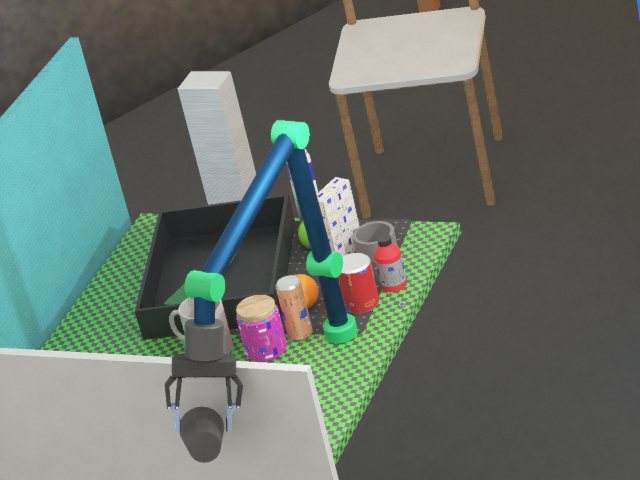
Q: Can you tell how far the can at pixel (358, 284) is from the camera, in meters? Answer in JSON.
A: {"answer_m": 4.85}
Q: Compare the depth of the box at pixel (339, 215) and the cup at pixel (202, 433); which is closer to the camera? Answer in JSON.
A: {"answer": "cup"}
Q: How much distance separates the camera from the jar at pixel (261, 328), in meters? Answer in JSON.
A: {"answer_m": 4.77}
Q: Out of point (617, 55) and point (479, 472), which is closer in? Answer in JSON.
A: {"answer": "point (479, 472)"}
